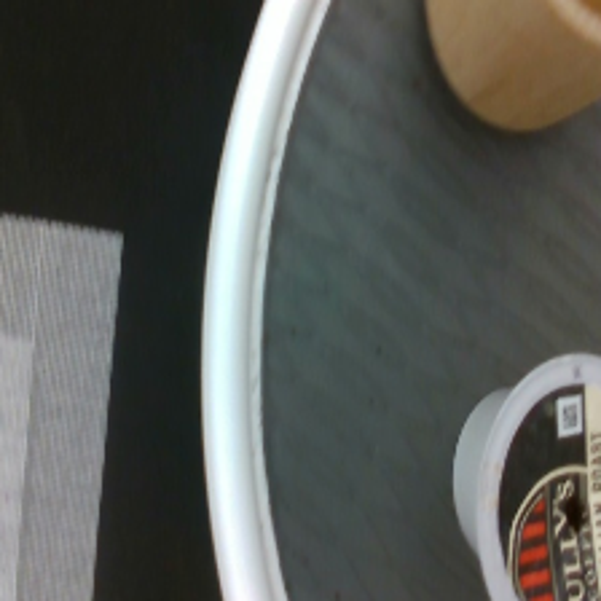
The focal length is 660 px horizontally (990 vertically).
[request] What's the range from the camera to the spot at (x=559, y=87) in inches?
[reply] approximately 6.2in
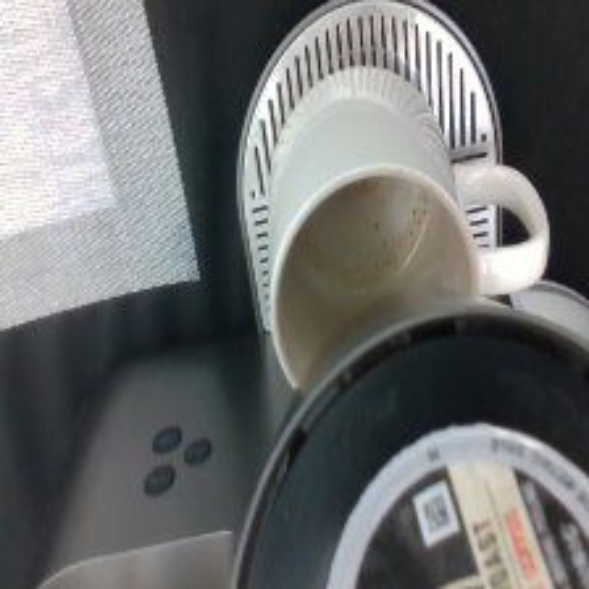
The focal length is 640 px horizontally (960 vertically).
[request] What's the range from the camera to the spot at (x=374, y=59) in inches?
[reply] approximately 13.4in
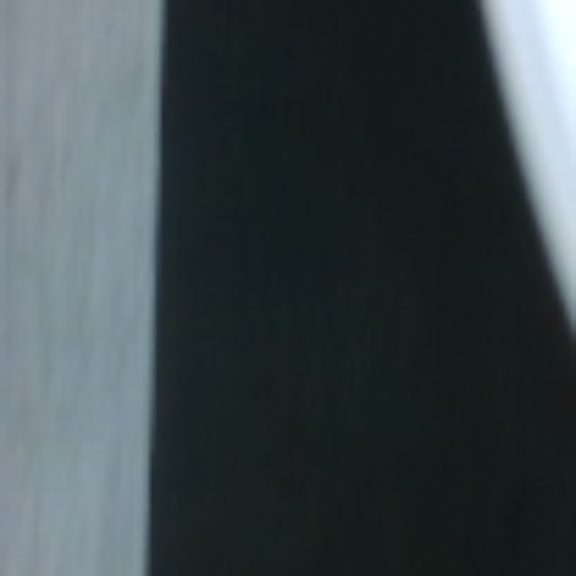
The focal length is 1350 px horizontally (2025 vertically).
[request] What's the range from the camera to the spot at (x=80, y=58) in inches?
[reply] approximately 13.5in
